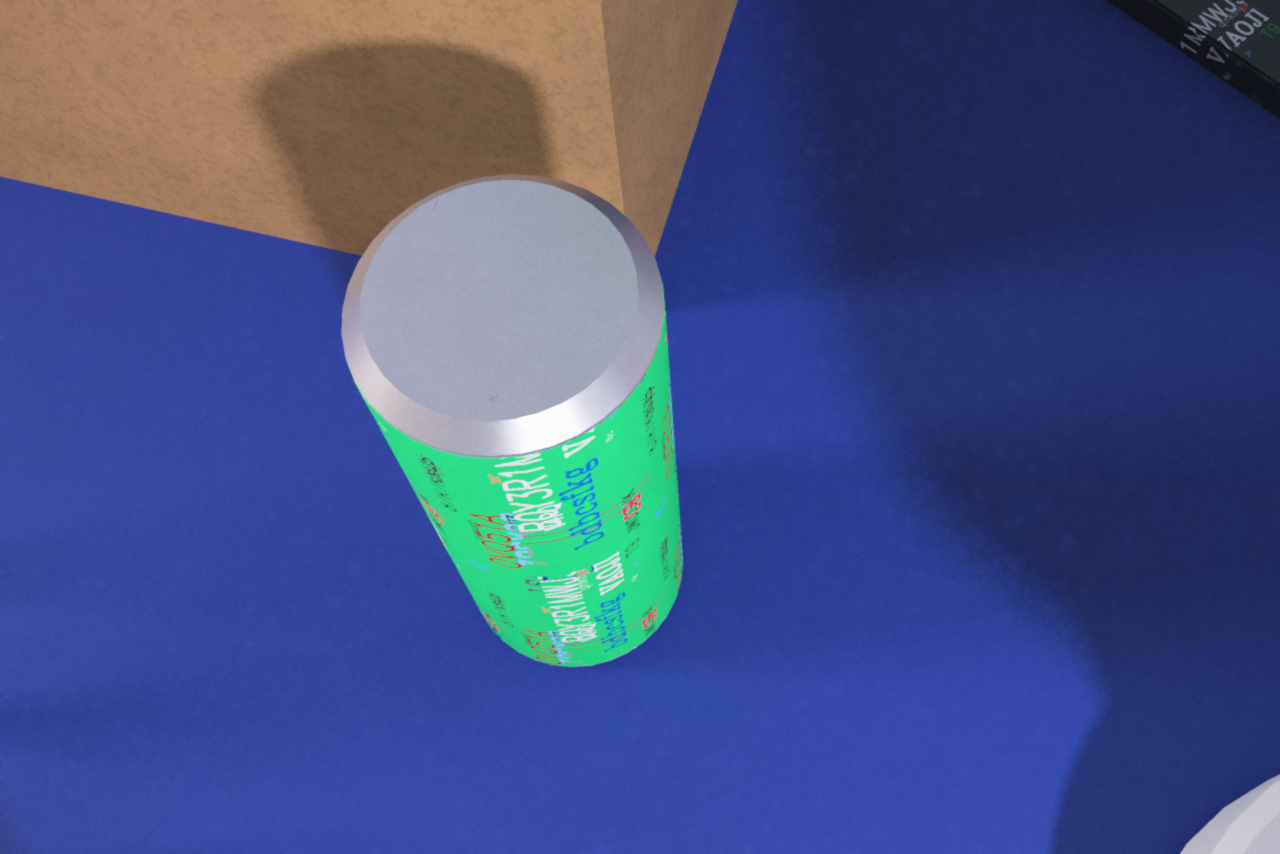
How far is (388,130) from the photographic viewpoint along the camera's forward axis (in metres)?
0.313

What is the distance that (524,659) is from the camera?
0.321 m

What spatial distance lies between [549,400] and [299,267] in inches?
7.74

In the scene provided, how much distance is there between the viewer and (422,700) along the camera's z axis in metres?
0.318

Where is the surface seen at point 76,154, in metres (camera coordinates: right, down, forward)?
(-0.159, -0.077, 0.368)

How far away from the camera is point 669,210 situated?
0.375m

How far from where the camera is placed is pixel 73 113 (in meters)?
0.348

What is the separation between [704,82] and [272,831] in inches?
9.28

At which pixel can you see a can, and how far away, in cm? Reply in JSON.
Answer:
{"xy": [529, 406], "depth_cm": 20.1}

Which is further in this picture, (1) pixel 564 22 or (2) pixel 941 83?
(2) pixel 941 83

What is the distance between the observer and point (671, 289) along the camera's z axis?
364 millimetres

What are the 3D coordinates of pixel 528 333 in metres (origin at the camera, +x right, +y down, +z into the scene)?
(-0.018, -0.015, 0.206)

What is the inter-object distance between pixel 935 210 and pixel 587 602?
6.62 inches

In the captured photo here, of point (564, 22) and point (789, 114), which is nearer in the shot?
point (564, 22)

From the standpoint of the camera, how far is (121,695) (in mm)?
323

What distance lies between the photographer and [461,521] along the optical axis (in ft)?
0.769

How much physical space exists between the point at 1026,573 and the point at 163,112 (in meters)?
0.248

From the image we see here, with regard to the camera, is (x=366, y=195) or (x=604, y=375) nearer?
(x=604, y=375)
